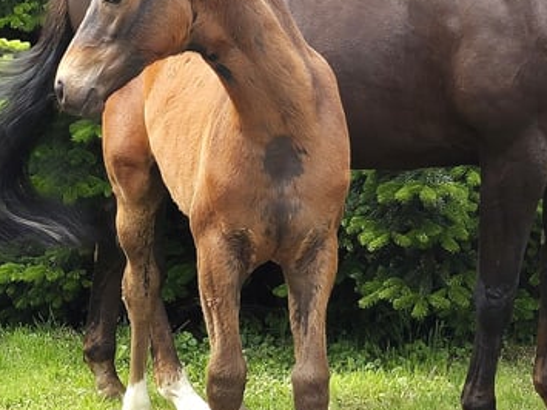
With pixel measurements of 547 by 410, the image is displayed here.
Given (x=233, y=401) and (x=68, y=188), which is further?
(x=68, y=188)

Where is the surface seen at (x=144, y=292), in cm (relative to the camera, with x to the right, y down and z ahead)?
(-43, 29, 355)

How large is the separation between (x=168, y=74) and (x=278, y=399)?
1.80 meters

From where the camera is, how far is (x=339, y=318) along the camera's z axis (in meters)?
5.60

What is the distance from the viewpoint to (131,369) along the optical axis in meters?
3.54

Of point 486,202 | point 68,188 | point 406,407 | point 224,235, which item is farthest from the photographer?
point 68,188

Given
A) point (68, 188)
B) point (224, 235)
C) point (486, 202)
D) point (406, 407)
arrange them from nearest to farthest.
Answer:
point (224, 235) → point (486, 202) → point (406, 407) → point (68, 188)

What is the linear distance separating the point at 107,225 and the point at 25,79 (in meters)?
0.72

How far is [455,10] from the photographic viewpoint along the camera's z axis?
353 centimetres

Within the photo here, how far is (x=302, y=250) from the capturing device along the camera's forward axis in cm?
263

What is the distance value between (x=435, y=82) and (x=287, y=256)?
122 centimetres

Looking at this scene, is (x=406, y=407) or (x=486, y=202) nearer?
(x=486, y=202)

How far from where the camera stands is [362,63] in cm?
367

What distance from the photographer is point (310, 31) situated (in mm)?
3721

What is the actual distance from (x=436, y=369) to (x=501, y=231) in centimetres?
162

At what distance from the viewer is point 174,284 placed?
555cm

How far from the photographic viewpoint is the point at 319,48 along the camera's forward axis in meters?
3.70

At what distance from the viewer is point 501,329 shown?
12.0ft

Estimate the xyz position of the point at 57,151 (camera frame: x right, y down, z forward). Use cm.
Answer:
(-106, -26, 520)

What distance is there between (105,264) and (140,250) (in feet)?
2.88

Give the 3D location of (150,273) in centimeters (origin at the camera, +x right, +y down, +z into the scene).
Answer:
(-41, 23, 355)

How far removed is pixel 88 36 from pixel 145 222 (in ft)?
3.99

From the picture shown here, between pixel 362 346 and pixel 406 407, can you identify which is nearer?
pixel 406 407
